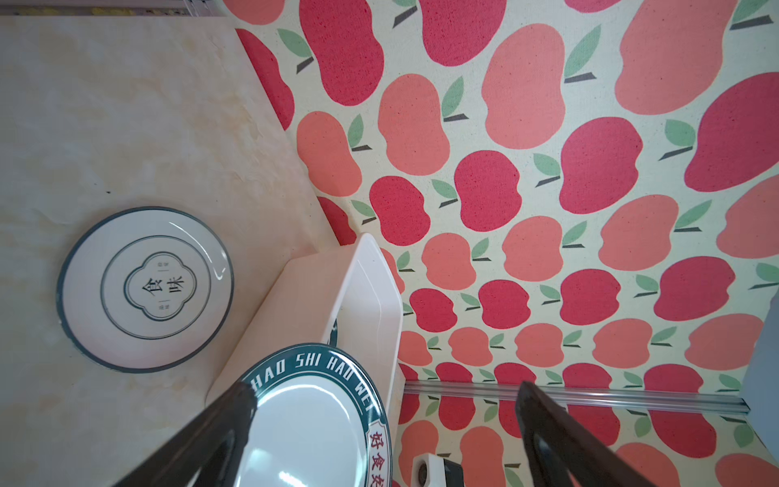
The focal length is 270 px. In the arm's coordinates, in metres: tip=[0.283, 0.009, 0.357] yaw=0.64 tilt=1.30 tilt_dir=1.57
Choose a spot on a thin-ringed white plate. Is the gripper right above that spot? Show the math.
Thin-ringed white plate: at (144, 285)
Going straight down, the gripper lands: left of the image
Error right in the image ≈ 0.075 m
Error up in the image ≈ 0.094 m
Image right, in the arm's axes = (cos(yaw), sin(yaw)) = (cos(0.64), sin(0.64)) = (0.802, 0.597)
Image up, in the arm's axes = (-sin(yaw), cos(yaw)) = (-0.597, 0.802)
Move = error right × image right + error up × image up = 0.075 × (0.802, 0.597) + 0.094 × (-0.597, 0.802) = (0.004, 0.120) m
Target = tip + move = (0.283, 0.009) + (0.004, 0.120) = (0.287, 0.129) m
Length of the move = √(0.004² + 0.120²) = 0.120 m
Lined up (within 0.02 m)? 0.120 ≥ 0.02, so no
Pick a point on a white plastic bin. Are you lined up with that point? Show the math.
White plastic bin: at (339, 283)
Going straight down, the gripper lands: left of the image
Error right in the image ≈ 0.246 m
Error up in the image ≈ 0.120 m
Image right, in the arm's axes = (cos(yaw), sin(yaw)) = (cos(0.64), sin(0.64)) = (0.802, 0.597)
Image up, in the arm's axes = (-sin(yaw), cos(yaw)) = (-0.597, 0.802)
Move = error right × image right + error up × image up = 0.246 × (0.802, 0.597) + 0.120 × (-0.597, 0.802) = (0.126, 0.243) m
Target = tip + move = (0.283, 0.009) + (0.126, 0.243) = (0.409, 0.252) m
Length of the move = √(0.126² + 0.243²) = 0.274 m
Lined up (within 0.02 m)? 0.274 ≥ 0.02, so no
